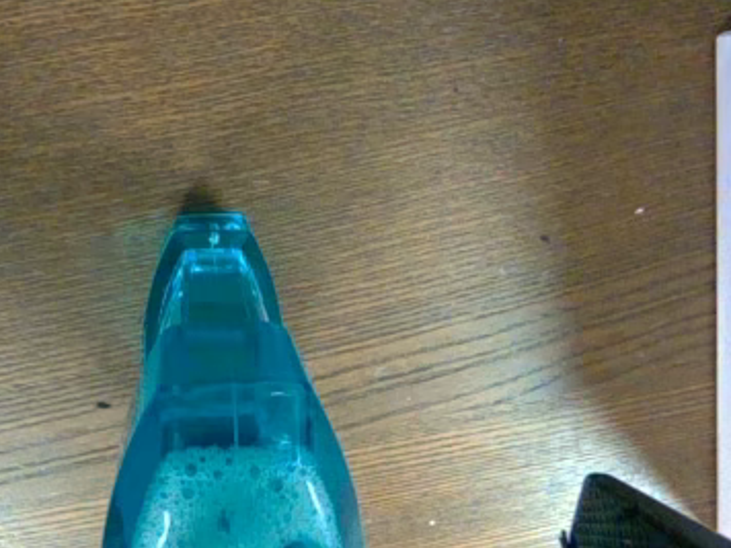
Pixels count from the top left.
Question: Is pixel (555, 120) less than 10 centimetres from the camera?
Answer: no

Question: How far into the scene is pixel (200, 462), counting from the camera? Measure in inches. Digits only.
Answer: 3.2

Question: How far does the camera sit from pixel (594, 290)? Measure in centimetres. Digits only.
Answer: 24.2

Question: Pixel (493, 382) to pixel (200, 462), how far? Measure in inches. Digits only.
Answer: 6.9

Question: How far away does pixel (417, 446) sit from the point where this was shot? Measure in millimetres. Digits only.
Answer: 244

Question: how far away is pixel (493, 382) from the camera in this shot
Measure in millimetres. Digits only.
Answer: 243

